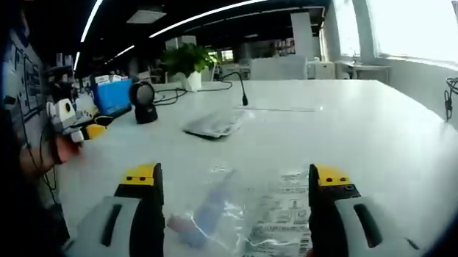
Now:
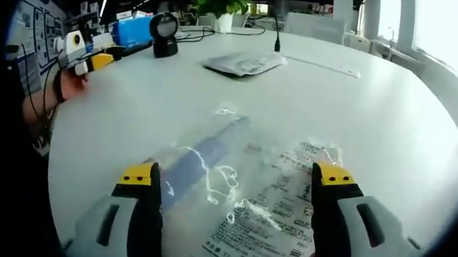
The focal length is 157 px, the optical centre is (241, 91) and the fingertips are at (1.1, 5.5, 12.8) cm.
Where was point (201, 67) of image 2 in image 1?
[181, 131]
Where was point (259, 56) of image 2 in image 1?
[230, 115]
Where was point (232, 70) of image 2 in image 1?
[209, 132]
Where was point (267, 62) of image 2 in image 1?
[238, 120]
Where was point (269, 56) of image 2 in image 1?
[239, 114]
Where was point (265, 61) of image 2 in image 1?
[236, 119]
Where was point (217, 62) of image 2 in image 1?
[194, 126]
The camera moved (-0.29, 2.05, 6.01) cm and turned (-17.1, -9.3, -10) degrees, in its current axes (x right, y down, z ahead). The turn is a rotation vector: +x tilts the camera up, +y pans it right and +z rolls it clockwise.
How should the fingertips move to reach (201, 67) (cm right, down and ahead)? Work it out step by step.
Same point in image 1: (181, 131)
Lens distortion: small
With the camera's turn undone = (181, 131) rotated by (17.1, 9.3, 10) degrees = (208, 75)
Parallax in y = 75 − 67 = 8 px, too small to triangulate
Estimated depth ≈ 34.2 cm
Right of the camera ≈ -9.2 cm
Down from the camera ≈ -5.6 cm
Offset = (right, down, depth) − fingertips = (-9.2, -5.6, 34.2) − (1.1, 5.5, 12.8) = (-10.3, -11.1, 21.4) cm
Would closing now pinch that exact spot? no
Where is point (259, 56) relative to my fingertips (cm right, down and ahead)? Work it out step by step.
Same point in image 1: (230, 115)
Lens distortion: too large to triangulate
Estimated depth ≈ 34.9 cm
Right of the camera ≈ 4.1 cm
Down from the camera ≈ -8.0 cm
Offset = (right, down, depth) − fingertips = (4.1, -8.0, 34.9) − (1.1, 5.5, 12.8) = (3.0, -13.5, 22.1) cm
Would closing now pinch that exact spot? no
